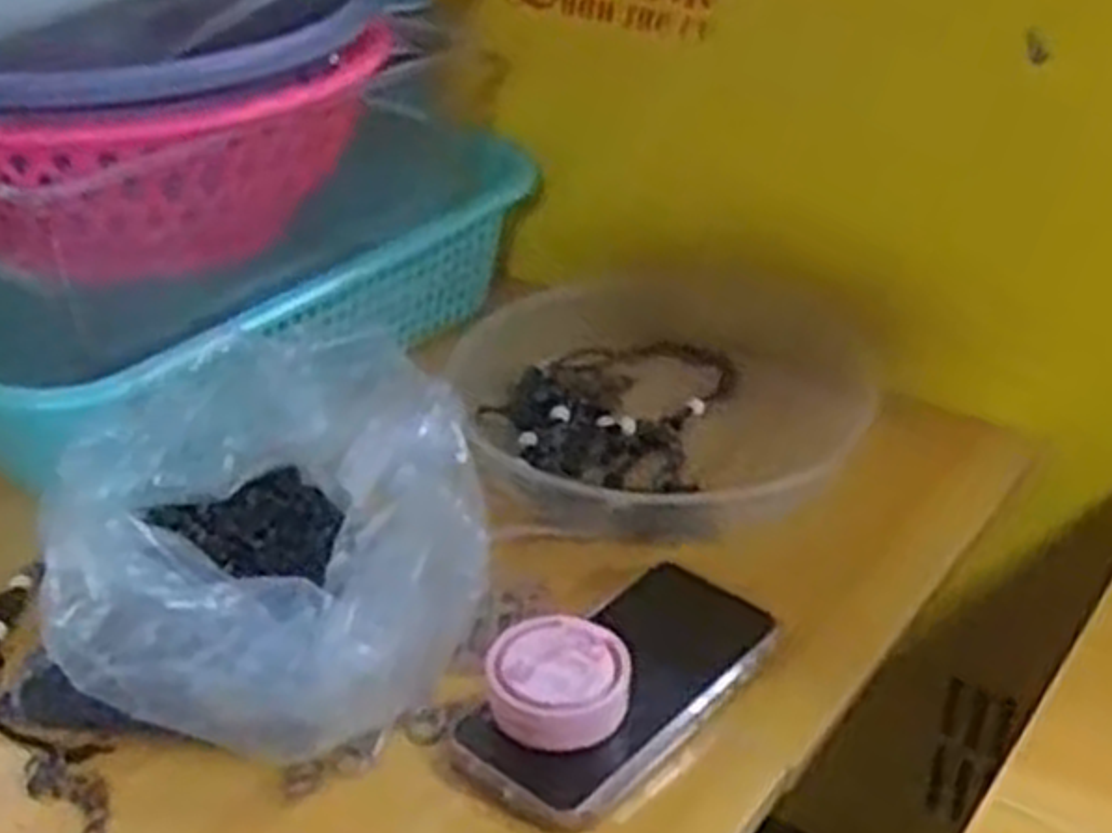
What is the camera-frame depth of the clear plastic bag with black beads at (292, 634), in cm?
68.5
